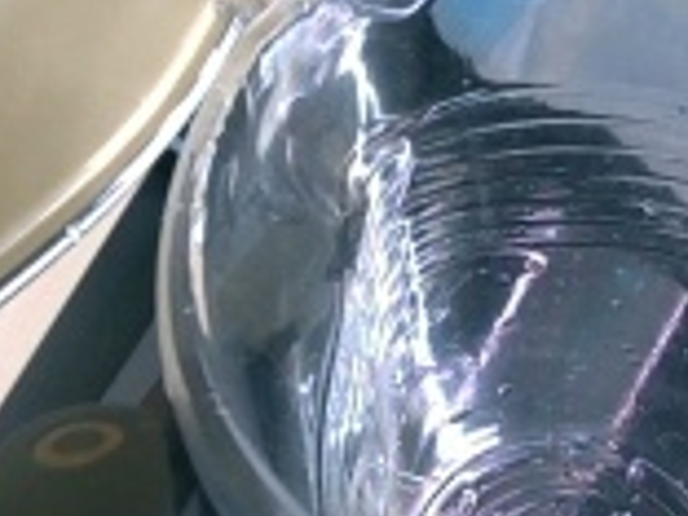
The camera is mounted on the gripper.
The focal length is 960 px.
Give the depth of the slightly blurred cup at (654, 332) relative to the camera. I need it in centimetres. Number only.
16
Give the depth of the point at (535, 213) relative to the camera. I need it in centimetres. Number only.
16
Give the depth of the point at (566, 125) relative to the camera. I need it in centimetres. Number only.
15
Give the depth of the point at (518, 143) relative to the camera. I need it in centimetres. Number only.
15
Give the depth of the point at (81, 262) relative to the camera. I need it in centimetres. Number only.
51
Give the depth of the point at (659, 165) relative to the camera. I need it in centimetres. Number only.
15
